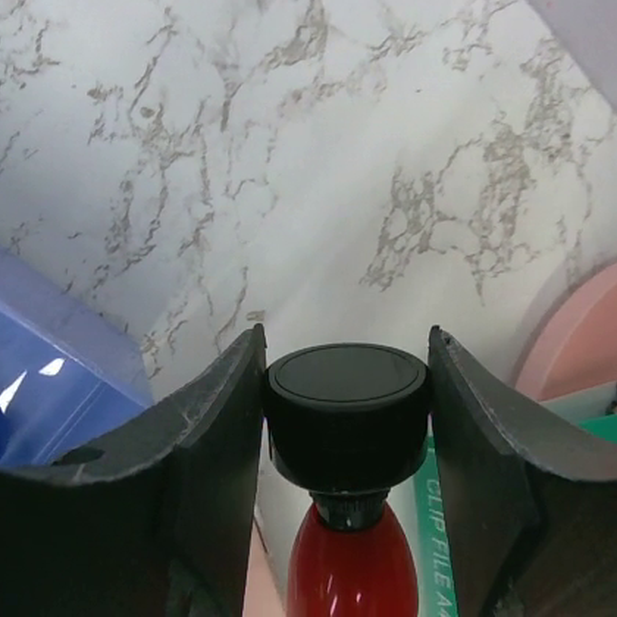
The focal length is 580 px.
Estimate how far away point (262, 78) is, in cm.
20.7
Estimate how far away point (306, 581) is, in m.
0.138
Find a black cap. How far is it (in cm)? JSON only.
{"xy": [347, 407], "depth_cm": 11.9}
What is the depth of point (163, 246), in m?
0.199
